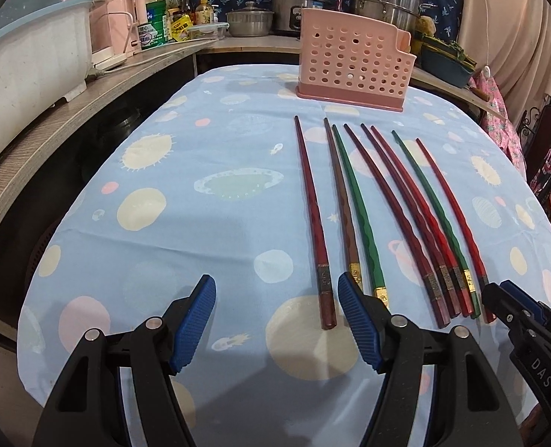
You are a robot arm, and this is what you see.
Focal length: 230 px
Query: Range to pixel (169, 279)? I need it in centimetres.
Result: about 13.3cm
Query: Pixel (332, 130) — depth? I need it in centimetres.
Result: about 24.7cm
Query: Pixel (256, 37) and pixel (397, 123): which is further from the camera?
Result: pixel (256, 37)
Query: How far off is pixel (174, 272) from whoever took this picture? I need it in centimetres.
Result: about 13.6cm
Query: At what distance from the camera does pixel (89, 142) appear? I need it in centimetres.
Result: about 40.3cm
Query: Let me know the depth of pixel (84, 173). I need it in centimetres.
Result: about 43.0cm
